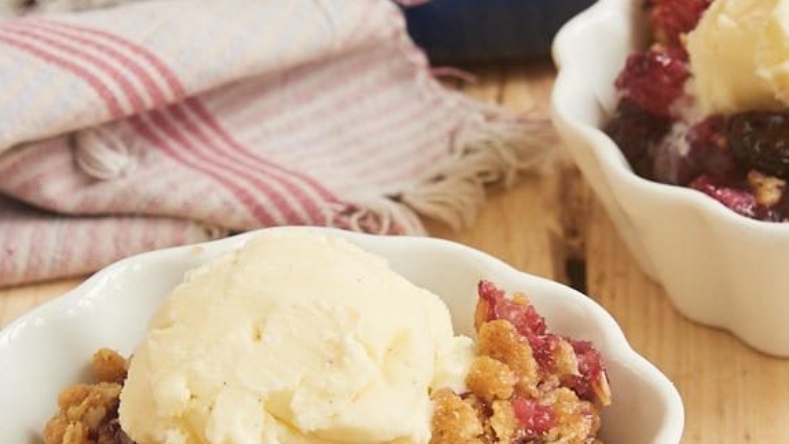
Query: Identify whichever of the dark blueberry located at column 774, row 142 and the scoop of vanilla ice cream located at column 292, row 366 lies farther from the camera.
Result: The dark blueberry is the farther one.
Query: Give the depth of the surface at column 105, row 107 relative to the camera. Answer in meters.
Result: That's 0.482 m.
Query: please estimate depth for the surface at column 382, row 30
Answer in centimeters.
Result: It's roughly 51.1 cm from the lens.
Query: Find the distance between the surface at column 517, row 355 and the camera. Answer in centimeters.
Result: Estimated at 38.5 cm.
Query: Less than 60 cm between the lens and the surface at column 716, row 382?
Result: yes
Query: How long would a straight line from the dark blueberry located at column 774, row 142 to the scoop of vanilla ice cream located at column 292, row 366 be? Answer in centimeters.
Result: I get 11.6 cm.
